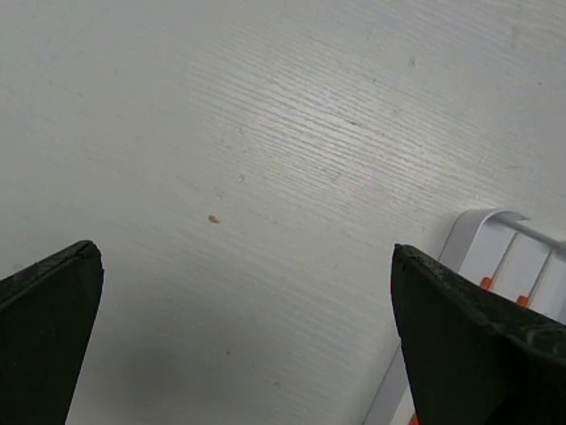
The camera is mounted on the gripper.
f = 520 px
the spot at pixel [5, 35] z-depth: 0.304 m
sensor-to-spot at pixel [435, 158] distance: 0.316 m
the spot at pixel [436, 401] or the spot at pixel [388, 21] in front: the spot at pixel [436, 401]
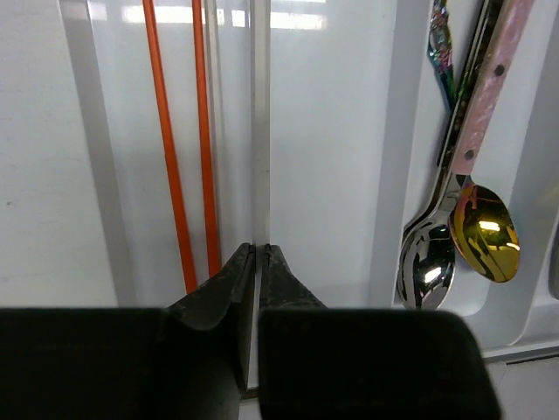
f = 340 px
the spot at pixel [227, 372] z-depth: 0.067 m
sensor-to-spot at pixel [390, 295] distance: 0.226 m
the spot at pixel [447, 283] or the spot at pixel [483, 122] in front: the spot at pixel [483, 122]
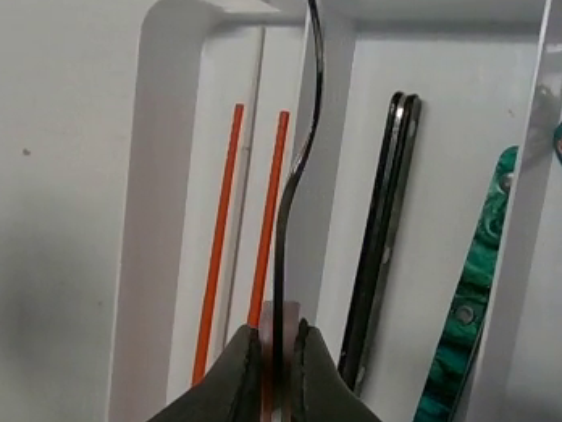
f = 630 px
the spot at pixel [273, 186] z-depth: 0.265 m
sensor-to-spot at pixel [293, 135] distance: 0.244 m
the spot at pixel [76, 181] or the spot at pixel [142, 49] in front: the spot at pixel [142, 49]
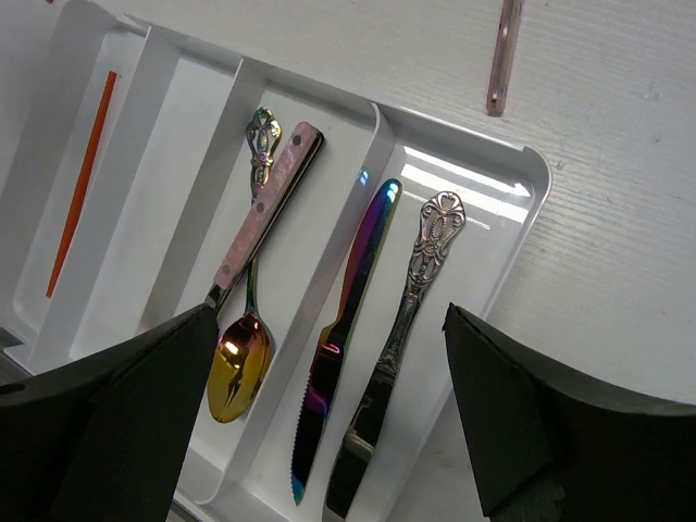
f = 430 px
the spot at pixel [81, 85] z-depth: 0.338 m
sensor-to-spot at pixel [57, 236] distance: 0.352 m
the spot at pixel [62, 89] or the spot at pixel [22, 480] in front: the spot at pixel [22, 480]
